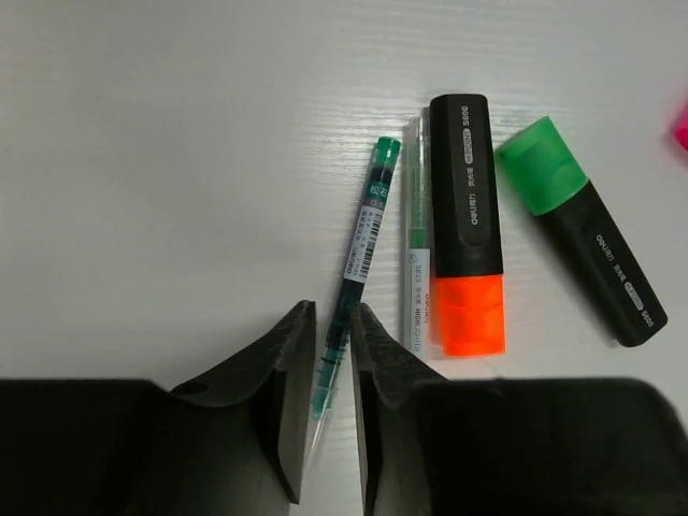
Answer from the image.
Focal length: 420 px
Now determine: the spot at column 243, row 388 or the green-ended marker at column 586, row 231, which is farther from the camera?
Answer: The green-ended marker at column 586, row 231 is further away.
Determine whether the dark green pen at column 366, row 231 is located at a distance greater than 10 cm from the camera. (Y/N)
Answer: Y.
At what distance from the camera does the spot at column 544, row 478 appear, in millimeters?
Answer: The depth is 30 mm.
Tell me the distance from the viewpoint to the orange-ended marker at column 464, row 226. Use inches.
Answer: Roughly 6.4 in from the viewpoint.
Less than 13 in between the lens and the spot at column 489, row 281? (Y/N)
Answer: Y.
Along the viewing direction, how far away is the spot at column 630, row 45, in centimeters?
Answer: About 18.6 cm.
